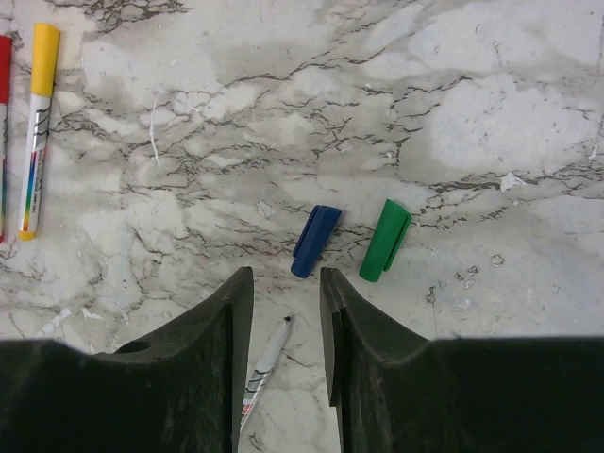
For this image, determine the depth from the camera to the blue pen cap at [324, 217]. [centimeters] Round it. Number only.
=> 19
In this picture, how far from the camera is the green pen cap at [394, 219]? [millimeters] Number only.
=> 178
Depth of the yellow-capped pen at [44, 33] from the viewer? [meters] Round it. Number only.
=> 0.22
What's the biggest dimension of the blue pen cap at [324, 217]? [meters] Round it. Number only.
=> 0.04
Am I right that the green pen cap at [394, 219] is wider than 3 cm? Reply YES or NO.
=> NO
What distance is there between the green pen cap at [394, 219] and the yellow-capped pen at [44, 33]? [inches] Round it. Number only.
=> 9
